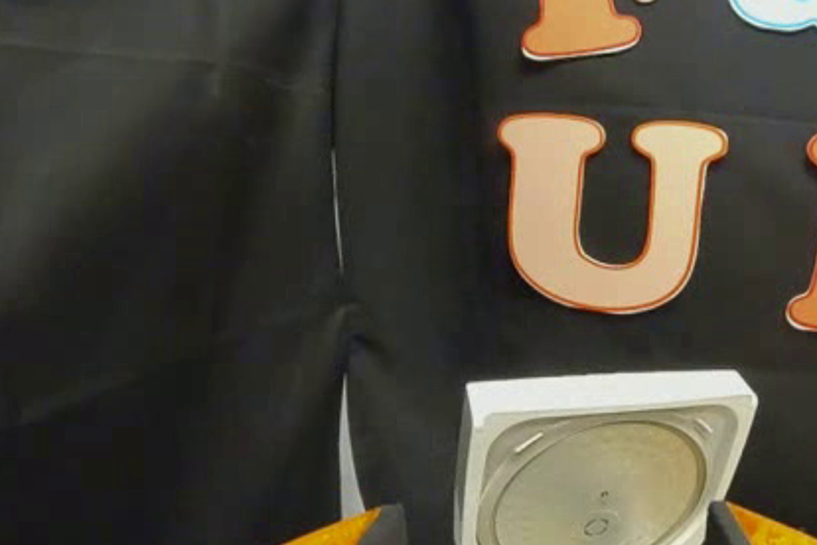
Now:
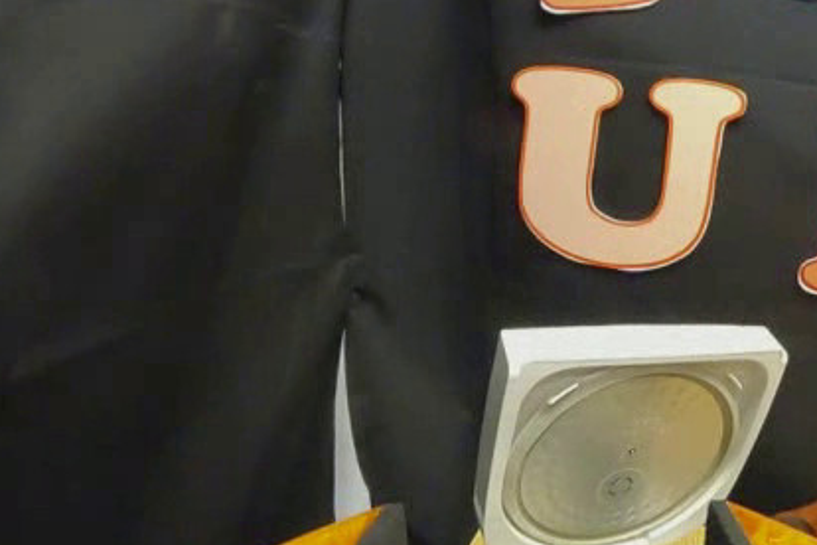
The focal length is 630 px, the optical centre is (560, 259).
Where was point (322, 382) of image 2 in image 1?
[324, 424]
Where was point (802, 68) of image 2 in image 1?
[783, 103]
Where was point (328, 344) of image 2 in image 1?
[329, 389]
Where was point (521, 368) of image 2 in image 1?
[485, 419]
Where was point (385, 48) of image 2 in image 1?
[375, 99]
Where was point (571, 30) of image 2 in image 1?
[553, 76]
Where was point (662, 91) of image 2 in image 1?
[644, 134]
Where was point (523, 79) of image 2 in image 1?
[509, 127]
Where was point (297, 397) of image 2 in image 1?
[299, 439]
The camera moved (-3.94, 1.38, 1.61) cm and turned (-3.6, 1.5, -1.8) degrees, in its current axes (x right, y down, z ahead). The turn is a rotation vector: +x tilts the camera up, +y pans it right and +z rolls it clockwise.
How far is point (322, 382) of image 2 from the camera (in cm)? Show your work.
Match in image 1: (324, 424)
Lens distortion: too large to triangulate
Estimated depth: about 93.1 cm
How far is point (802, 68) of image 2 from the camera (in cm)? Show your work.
Match in image 1: (783, 103)
Lens distortion: too large to triangulate
Estimated depth: about 79.5 cm
